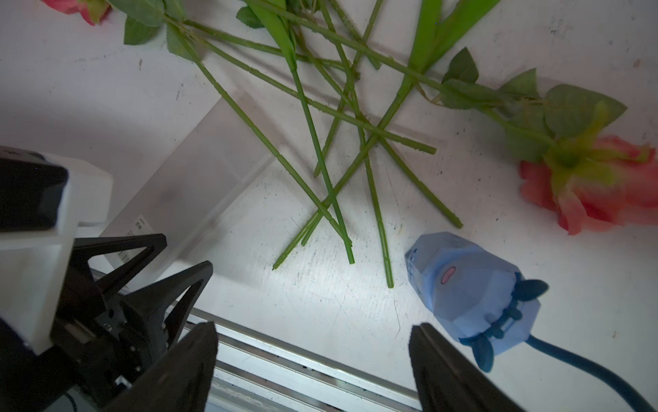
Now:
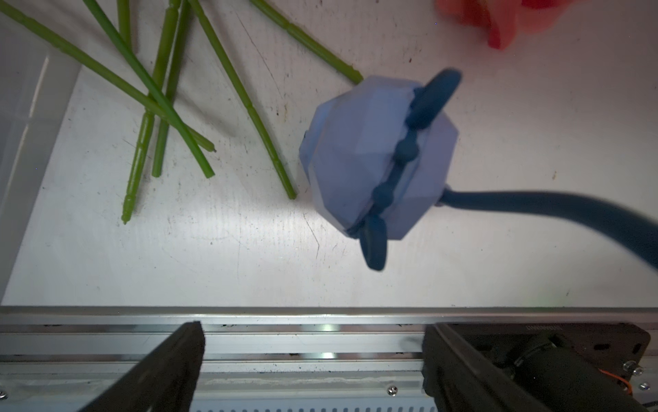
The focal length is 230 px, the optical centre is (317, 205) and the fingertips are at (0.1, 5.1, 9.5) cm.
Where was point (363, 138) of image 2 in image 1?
[486, 295]
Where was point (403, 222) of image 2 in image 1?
[501, 347]
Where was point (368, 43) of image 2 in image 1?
[468, 202]
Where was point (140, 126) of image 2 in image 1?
[308, 215]
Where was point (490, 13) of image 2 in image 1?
[562, 212]
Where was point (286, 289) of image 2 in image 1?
[364, 355]
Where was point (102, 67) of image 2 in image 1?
[298, 176]
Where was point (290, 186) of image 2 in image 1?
[391, 278]
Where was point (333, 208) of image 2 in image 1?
[456, 324]
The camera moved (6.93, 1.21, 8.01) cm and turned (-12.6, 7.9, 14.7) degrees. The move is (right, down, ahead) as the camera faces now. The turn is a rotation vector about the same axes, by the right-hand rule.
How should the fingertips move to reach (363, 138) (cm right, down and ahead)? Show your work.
Match in image 1: (486, 295)
Lens distortion: small
Without the rotation = (486, 295) rotated by (12.6, -7.9, -14.7) degrees = (445, 200)
Parallax in x = 445 − 363 = 82 px
Pixels from centre = 445 − 317 = 128 px
Depth = (focal length × move right − pixels from centre × move ahead) ÷ parallax = (230 × 6.93 − 128 × 8.01) ÷ 82 = (1593.9 − 1025.28) ÷ 82 = 568.62 ÷ 82 = 6.9 cm
Right of the camera ≈ 1.4 cm
Down from the camera ≈ -1.8 cm
Offset = (right, down, depth) − fingertips = (1.4, -1.8, 6.9) − (0.1, 5.1, 9.5) = (1.3, -6.9, -2.6) cm
Between the fingers? no
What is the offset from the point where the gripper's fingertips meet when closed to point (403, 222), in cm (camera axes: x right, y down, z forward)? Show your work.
Match in image 1: (501, 347)
Lens distortion: small
Without the rotation = (501, 347) rotated by (12.6, -7.9, -14.7) degrees = (461, 238)
Parallax in x = 461 − 403 = 58 px
Pixels from centre = 461 − 317 = 144 px
Depth = (focal length × move right − pixels from centre × move ahead) ÷ parallax = (230 × 6.93 − 144 × 8.01) ÷ 58 = (1593.9 − 1153.44) ÷ 58 = 440.46 ÷ 58 = 7.6 cm
Right of the camera = (x − centre x) × depth ÷ focal length = (403 − 317) × 7.6 ÷ 230 = 2.8 cm
Down from the camera = (y − centre y) × depth ÷ focal length = (222 − 205) × 7.6 ÷ 230 = 0.6 cm
Offset = (right, down, depth) − fingertips = (2.8, 0.6, 7.6) − (0.1, 5.1, 9.5) = (2.7, -4.5, -1.9) cm
Between the fingers? no
